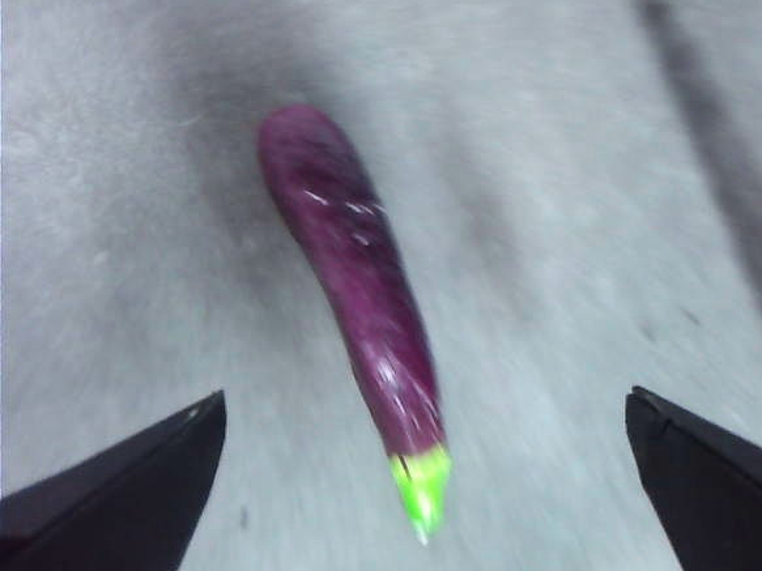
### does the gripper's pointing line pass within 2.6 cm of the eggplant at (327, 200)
no

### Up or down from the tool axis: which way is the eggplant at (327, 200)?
up

